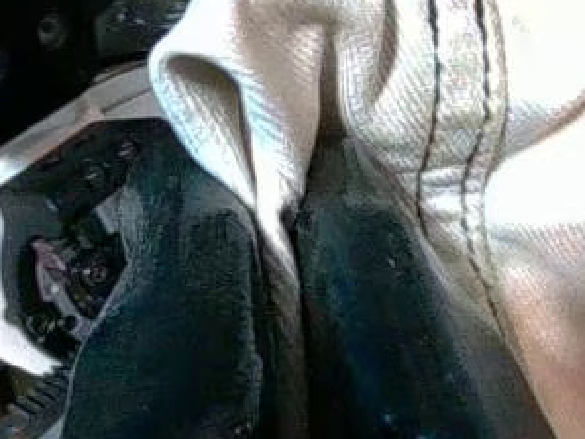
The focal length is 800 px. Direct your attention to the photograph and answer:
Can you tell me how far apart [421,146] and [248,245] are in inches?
1.26

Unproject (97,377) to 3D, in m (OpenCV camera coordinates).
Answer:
(-0.015, 0.012, 0.062)

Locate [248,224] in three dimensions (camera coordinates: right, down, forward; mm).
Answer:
(-4, 0, 72)

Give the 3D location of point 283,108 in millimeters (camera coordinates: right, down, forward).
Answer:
(-1, -11, 79)

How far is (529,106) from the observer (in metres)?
0.09

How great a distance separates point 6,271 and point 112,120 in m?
0.04

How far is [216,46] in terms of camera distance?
0.248 feet

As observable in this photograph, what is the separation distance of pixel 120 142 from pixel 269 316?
123mm

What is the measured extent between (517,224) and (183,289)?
4.9cm

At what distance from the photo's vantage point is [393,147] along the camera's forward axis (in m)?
0.09

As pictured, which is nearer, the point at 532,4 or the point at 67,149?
the point at 532,4

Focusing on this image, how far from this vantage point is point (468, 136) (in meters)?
0.10

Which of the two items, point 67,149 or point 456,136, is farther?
point 67,149

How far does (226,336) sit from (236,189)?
0.02 meters

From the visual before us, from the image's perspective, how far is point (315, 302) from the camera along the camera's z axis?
7.1cm

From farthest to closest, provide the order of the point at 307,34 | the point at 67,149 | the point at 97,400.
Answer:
1. the point at 67,149
2. the point at 307,34
3. the point at 97,400

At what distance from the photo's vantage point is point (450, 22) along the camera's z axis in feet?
0.30

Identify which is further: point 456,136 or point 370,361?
point 456,136

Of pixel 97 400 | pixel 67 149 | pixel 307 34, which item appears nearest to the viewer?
pixel 97 400

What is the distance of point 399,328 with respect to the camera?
0.07 m

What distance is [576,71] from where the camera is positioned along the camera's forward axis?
0.307 ft

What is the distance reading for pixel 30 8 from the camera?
160mm

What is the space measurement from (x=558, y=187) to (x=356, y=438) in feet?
0.15
